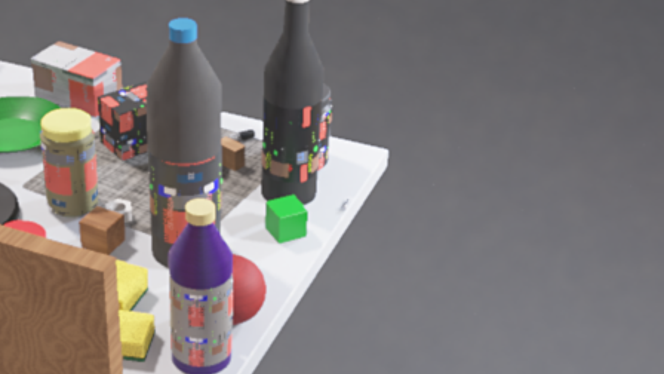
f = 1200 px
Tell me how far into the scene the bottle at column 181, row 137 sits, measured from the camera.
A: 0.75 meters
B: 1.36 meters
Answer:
B
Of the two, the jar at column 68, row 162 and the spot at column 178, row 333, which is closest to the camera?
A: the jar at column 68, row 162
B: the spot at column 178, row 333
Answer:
B
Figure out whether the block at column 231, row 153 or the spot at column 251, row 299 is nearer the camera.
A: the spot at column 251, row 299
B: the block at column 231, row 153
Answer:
A
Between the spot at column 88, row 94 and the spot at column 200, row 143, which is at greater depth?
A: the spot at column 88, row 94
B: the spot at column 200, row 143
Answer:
A
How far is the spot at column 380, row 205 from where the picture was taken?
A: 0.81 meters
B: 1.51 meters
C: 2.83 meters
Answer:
C
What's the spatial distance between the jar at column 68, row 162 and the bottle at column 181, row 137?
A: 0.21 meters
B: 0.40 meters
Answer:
A
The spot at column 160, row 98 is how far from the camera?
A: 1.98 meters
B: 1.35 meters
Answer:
B
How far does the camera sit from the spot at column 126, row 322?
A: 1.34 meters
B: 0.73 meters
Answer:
A
